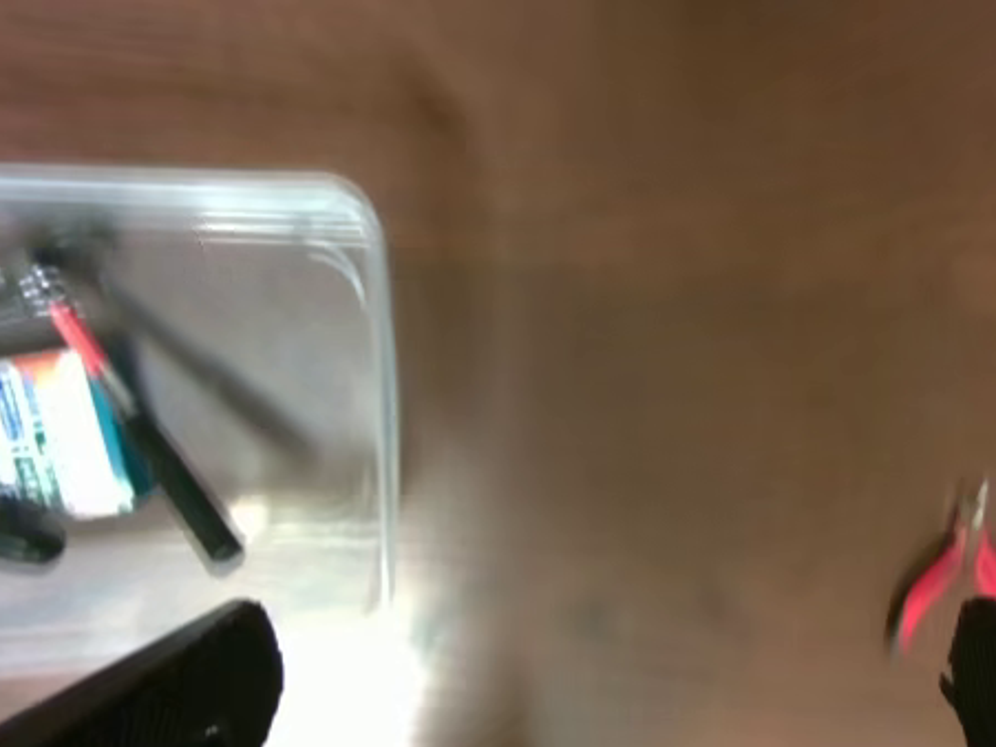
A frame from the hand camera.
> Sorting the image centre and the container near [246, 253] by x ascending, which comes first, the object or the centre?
the object
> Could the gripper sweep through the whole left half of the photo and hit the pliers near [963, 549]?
no
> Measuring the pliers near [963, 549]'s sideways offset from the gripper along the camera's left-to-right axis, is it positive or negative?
positive
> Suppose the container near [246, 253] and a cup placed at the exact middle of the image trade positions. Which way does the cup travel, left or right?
left
